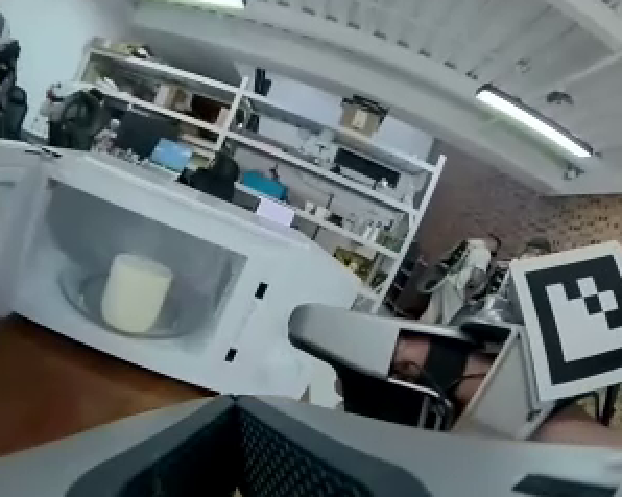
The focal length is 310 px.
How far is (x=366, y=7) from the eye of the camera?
2399mm

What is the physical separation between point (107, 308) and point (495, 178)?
5715 mm

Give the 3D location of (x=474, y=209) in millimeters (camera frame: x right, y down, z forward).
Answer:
(2742, -616, 5145)

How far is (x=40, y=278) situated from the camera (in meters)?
0.35

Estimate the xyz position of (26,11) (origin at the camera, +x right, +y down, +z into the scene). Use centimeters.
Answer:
(-232.0, -207.1, 157.5)

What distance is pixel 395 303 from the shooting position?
19.369 feet

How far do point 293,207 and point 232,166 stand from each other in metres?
0.81

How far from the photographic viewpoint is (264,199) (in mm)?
2662

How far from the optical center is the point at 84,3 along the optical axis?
2.21 m

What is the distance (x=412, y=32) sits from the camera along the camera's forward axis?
253.0 cm

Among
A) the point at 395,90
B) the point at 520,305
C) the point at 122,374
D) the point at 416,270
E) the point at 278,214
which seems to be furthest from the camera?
the point at 416,270

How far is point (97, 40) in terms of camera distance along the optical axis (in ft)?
8.42

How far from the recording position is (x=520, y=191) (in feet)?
14.04

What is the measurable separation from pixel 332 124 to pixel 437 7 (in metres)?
1.31

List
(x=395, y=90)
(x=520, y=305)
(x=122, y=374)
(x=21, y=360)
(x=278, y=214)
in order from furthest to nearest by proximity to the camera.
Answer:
(x=395, y=90)
(x=278, y=214)
(x=122, y=374)
(x=21, y=360)
(x=520, y=305)

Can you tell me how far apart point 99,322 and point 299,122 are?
286.7cm

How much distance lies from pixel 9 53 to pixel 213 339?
194.9 centimetres

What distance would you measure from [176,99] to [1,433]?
3.67m

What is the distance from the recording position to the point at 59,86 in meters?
1.36

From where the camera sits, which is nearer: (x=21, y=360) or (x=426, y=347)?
(x=426, y=347)

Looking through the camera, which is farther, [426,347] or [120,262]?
[120,262]

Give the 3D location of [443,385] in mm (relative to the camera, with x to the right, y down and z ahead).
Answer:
(64, 63, 142)

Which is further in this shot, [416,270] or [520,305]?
[416,270]
